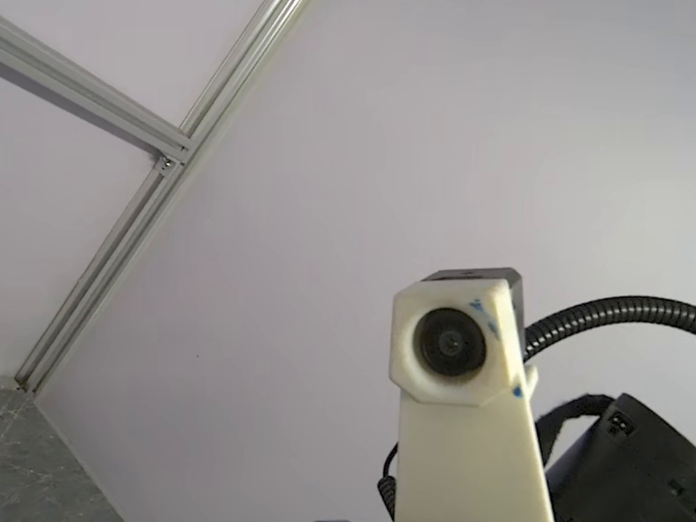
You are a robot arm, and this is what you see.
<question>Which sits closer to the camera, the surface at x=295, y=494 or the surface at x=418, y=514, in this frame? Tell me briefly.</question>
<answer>Looks like the surface at x=418, y=514.</answer>
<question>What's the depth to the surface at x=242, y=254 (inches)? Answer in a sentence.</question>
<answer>The surface at x=242, y=254 sits about 31.8 inches away.</answer>
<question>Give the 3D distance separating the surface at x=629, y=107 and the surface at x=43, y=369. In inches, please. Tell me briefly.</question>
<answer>About 32.7 inches apart.</answer>
